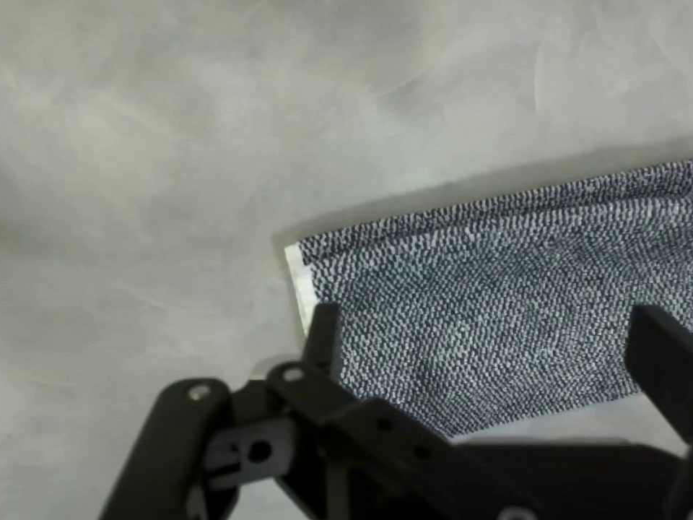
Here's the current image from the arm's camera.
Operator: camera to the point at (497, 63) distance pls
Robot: 24.8cm.
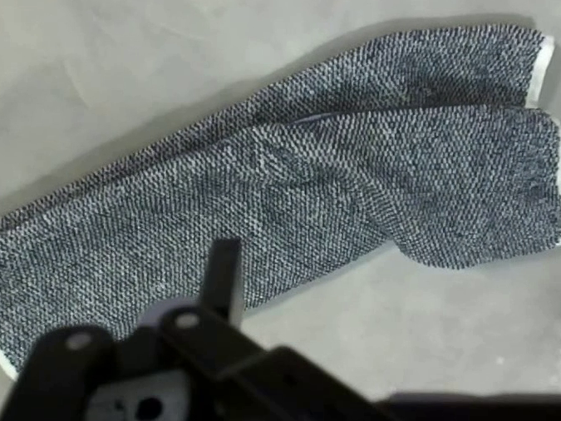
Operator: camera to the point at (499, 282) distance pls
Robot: 47.6cm.
